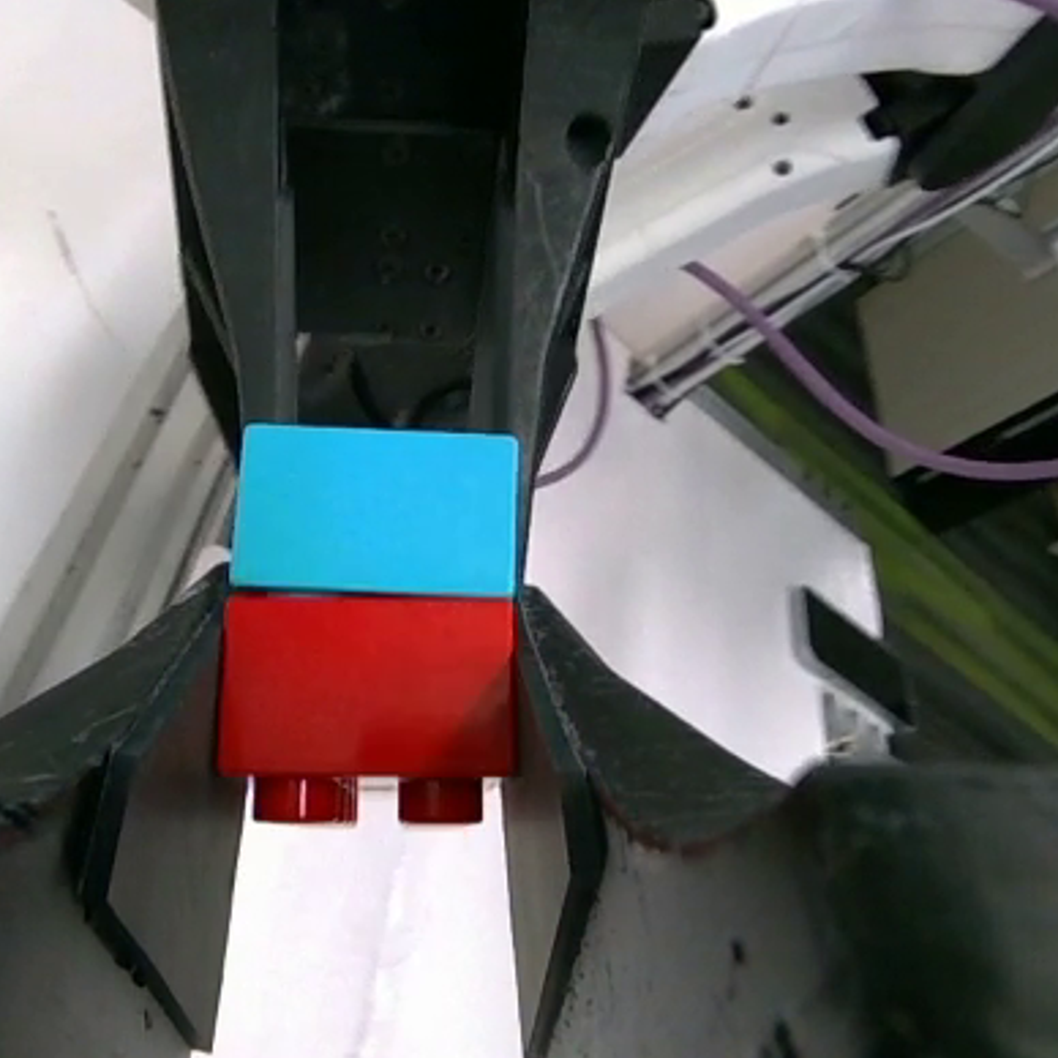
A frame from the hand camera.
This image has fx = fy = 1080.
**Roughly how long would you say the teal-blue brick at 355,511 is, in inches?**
1.3

